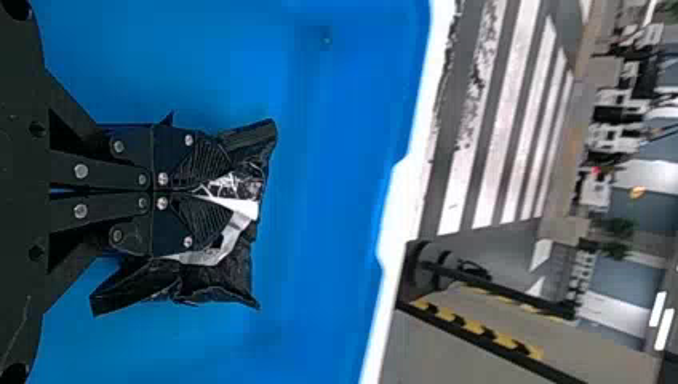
what depth is the surface at x=464, y=301 at
A rough figure will do.
Answer:
2.6 m
Where along the depth axis is the surface at x=536, y=52, counting from the camera? A rough figure will do.
Answer:
3.5 m
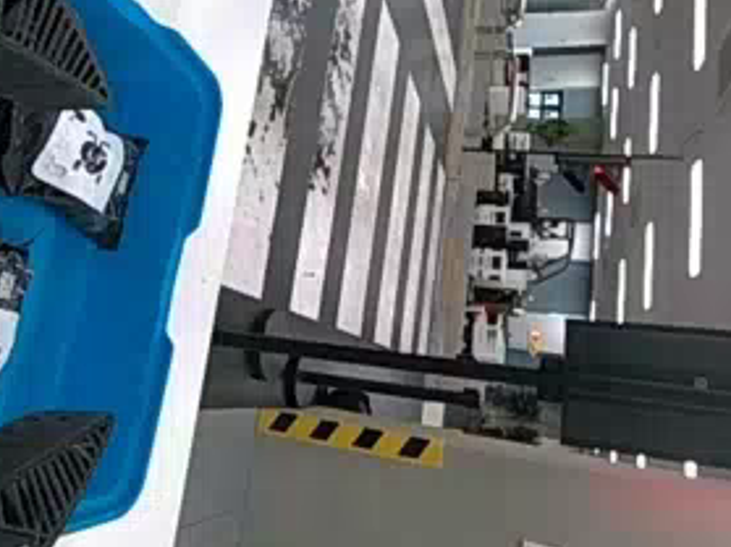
what depth is the surface at x=339, y=310 at
A rough figure will do.
Answer:
3.4 m
Where along the depth axis is the surface at x=339, y=234, counting from the camera? A rough figure will do.
Answer:
3.3 m
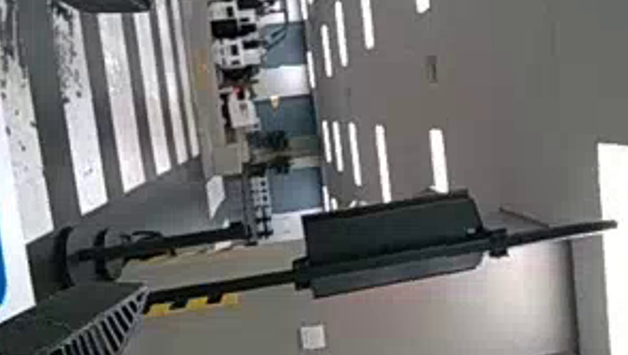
what depth is the surface at x=148, y=18 at
A rough figure will do.
Answer:
4.5 m
Where along the depth axis is the surface at x=460, y=31, counting from the camera? A rough figure will do.
Answer:
3.7 m
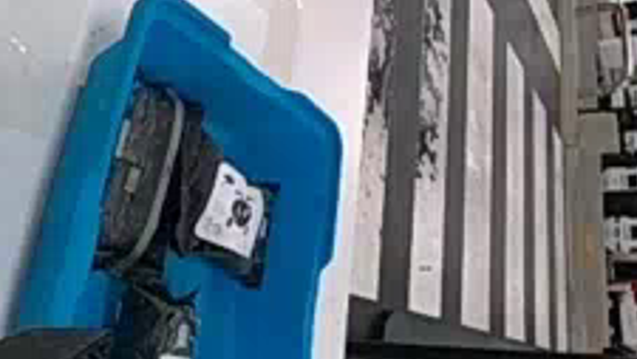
what depth is the surface at x=9, y=241 at
A rough figure will do.
Answer:
0.3 m
Where along the depth axis is the surface at x=564, y=210, counting from the camera? A rough figure will do.
Answer:
6.5 m
